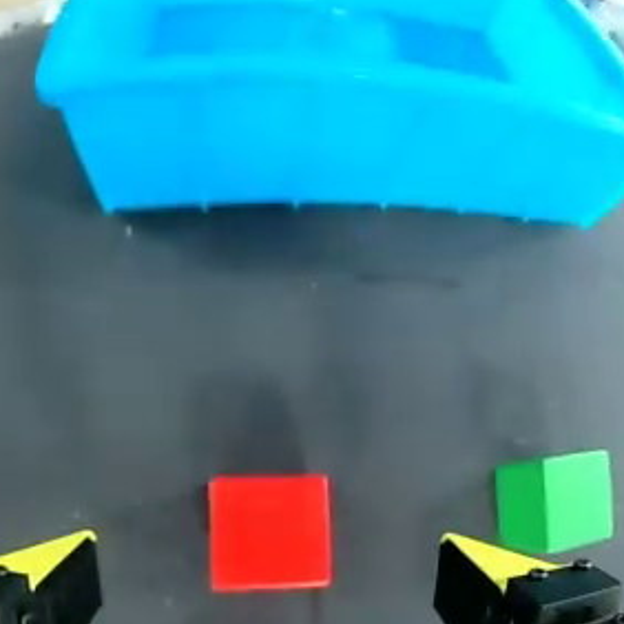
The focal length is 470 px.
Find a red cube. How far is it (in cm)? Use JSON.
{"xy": [271, 523], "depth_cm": 11.3}
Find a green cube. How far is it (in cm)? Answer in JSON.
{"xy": [554, 501], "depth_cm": 11.7}
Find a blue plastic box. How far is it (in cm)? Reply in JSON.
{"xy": [308, 98], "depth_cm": 11.4}
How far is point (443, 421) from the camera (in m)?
0.152
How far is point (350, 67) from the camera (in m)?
0.103
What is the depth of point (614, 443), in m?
0.154
